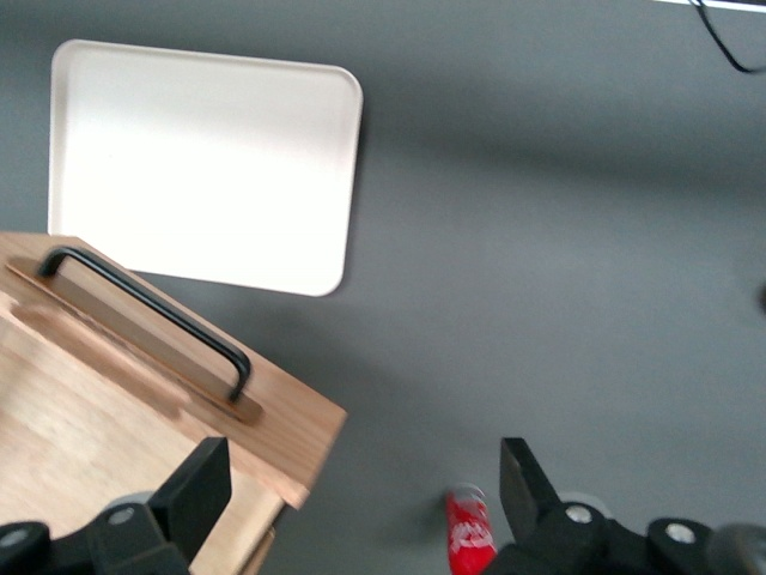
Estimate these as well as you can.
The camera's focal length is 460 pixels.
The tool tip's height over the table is 16.6 inches.
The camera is 22.3 inches above the table.
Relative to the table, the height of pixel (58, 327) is 11.4 inches.
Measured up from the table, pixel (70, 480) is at 8.4 inches.
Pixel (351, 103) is 0.0 inches above the table.
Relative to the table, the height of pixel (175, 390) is 11.2 inches.
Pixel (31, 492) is 8.4 inches above the table.
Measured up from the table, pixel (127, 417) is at 8.4 inches.
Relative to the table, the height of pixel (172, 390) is 11.3 inches.
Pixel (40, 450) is 8.4 inches above the table.
